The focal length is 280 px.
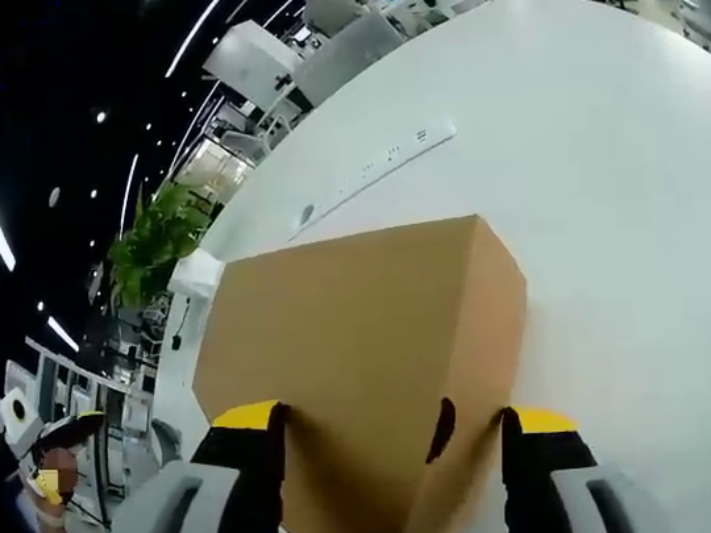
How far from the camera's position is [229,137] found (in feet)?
6.731

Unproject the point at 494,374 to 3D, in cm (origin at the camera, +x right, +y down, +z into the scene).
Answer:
(5.5, 4.3, 9.4)

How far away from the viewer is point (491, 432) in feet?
0.304

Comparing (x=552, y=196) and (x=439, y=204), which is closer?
(x=552, y=196)

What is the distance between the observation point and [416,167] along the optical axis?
289 millimetres

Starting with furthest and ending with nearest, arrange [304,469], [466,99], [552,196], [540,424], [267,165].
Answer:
[267,165]
[466,99]
[552,196]
[304,469]
[540,424]

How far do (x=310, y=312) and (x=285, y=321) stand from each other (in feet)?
0.074

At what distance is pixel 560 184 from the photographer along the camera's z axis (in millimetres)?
161

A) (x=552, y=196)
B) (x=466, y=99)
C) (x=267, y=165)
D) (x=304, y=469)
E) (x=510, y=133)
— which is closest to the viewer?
(x=304, y=469)

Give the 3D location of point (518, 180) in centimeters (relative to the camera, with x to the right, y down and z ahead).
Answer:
(12.9, -7.2, 19.0)

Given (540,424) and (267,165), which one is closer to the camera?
(540,424)

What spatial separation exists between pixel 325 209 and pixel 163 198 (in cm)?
46.4

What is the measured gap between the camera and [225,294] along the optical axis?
252 millimetres

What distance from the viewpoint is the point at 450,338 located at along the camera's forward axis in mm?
81

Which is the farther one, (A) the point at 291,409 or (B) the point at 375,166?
(B) the point at 375,166

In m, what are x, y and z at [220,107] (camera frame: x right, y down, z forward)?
(-2.833, -3.303, 4.557)

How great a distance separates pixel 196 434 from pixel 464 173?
2.160 feet

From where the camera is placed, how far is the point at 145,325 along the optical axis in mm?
3649

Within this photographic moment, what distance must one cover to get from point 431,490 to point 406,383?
0.039 m

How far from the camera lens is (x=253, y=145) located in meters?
2.173

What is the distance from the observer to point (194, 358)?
606mm

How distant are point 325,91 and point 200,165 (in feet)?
16.999

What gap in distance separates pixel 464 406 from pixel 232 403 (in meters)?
0.146
